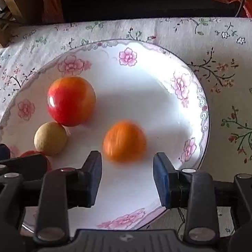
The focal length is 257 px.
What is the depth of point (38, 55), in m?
0.329
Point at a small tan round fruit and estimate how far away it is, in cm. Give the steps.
Location: (50, 138)
Edge pixels: (36, 131), (65, 146)
Apparent size = √((65 - 36)² + (146 - 131)²) = 33 px
Actual size ≈ 2.8 cm
Distance = focal length × actual size / apparent size = 257 × 2.8 / 33 = 21.8 cm
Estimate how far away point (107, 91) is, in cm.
24.4
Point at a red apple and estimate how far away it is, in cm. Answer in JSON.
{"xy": [71, 101], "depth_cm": 20.9}
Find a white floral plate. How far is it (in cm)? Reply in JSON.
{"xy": [151, 73], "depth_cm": 23.0}
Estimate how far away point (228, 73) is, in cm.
22.6
